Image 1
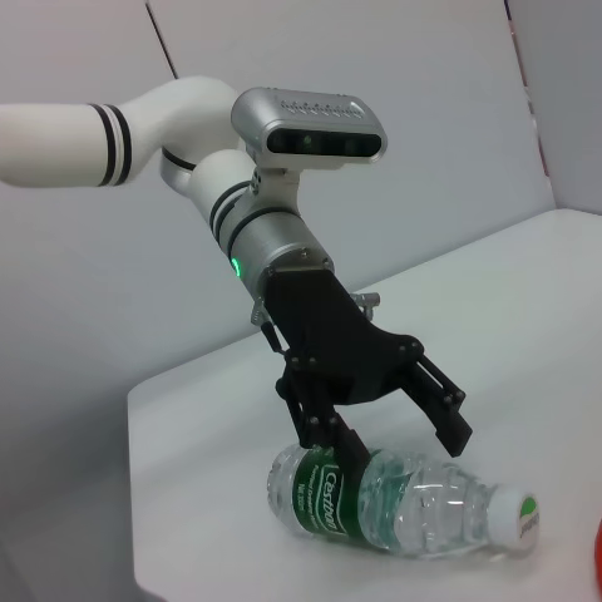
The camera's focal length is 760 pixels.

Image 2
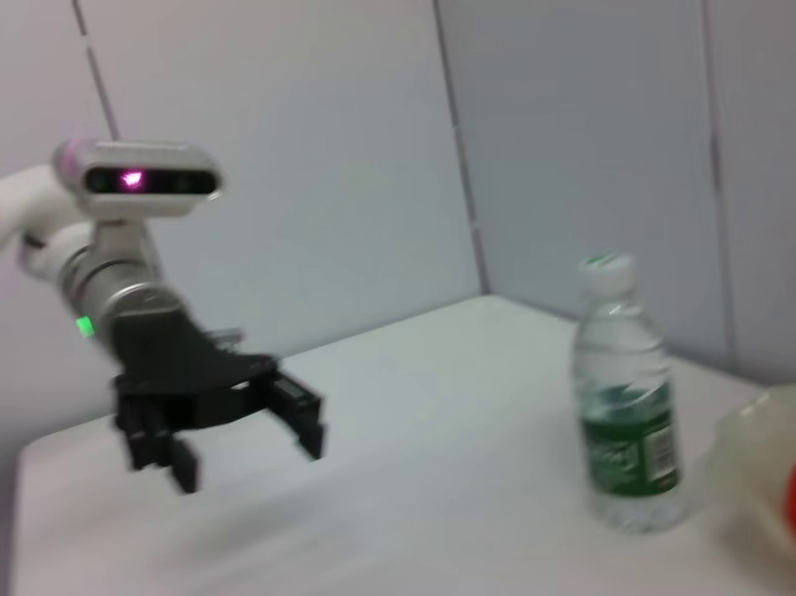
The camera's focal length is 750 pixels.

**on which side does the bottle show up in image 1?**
right

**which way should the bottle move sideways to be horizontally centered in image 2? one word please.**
left

